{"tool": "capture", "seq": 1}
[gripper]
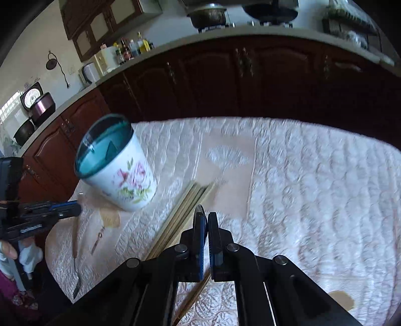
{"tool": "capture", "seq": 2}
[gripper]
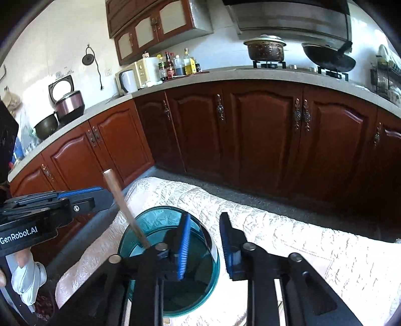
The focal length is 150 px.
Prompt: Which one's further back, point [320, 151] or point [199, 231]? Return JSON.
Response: {"answer": "point [320, 151]"}

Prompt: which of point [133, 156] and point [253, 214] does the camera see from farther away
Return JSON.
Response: {"answer": "point [133, 156]"}

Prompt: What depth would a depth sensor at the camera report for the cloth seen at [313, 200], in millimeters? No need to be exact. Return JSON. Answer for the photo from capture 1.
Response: {"answer_mm": 179}

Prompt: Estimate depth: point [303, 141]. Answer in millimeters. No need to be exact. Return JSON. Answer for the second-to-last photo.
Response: {"answer_mm": 206}

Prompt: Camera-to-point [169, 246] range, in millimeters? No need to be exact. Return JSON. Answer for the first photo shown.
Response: {"answer_mm": 193}

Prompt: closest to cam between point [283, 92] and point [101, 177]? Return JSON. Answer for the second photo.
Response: {"answer": "point [283, 92]"}

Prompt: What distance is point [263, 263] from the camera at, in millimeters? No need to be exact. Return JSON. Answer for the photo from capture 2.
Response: {"answer_mm": 64}

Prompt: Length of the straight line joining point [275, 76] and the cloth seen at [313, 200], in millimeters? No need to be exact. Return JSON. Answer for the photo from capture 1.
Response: {"answer_mm": 695}

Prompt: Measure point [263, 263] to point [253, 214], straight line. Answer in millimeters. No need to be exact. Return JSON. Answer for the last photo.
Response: {"answer_mm": 196}

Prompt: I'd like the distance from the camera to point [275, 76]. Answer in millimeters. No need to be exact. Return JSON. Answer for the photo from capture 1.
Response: {"answer_mm": 577}

